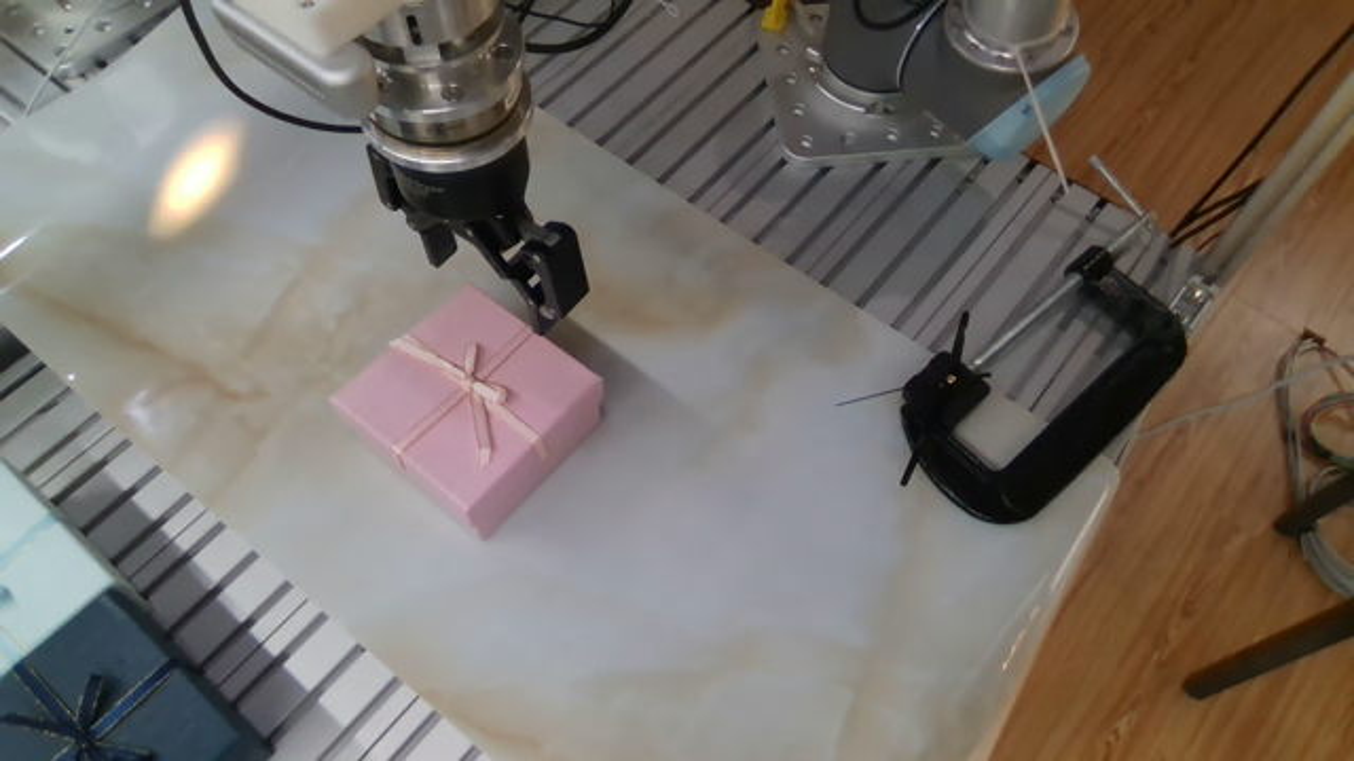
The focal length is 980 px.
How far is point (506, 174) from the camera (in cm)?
52.1
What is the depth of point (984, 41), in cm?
82.2
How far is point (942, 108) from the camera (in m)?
0.908
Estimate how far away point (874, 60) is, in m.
0.944
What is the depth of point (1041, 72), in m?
0.831
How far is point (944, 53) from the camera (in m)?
0.870
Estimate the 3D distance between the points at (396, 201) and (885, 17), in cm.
52.6
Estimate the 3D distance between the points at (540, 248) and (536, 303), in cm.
6.0
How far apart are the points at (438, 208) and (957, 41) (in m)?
0.527
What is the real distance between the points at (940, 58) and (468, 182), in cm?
54.4
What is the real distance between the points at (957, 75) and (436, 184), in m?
0.543
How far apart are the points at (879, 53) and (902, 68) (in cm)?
3.0
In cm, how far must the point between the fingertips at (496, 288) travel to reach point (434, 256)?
4.6
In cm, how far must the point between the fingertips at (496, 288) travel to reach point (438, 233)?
5.1
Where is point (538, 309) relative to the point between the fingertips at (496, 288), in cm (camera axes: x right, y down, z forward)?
3.4, 1.7, -4.3
